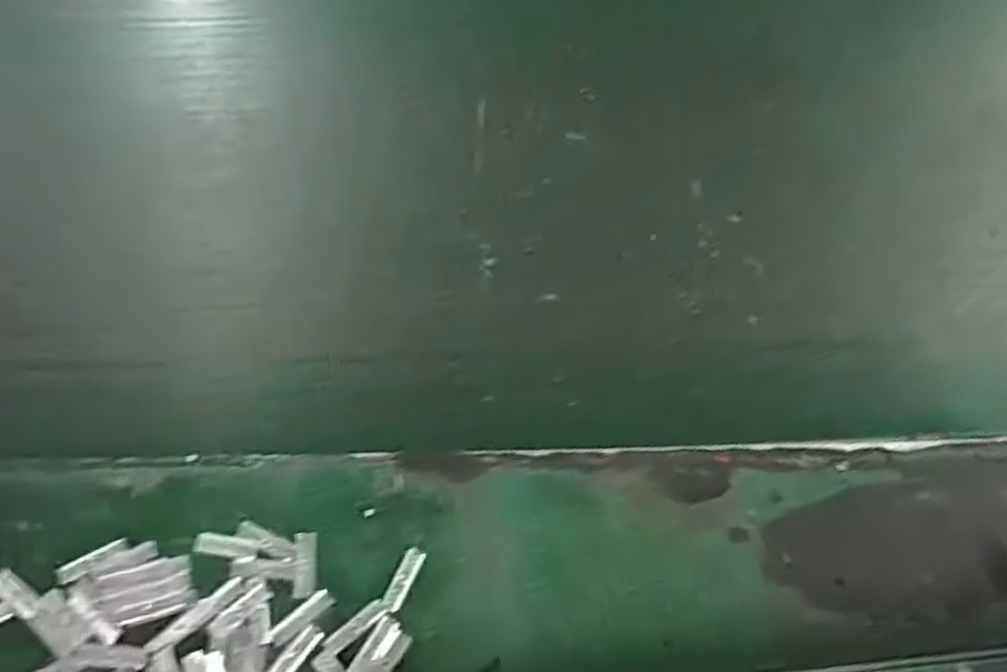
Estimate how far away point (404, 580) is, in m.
0.348
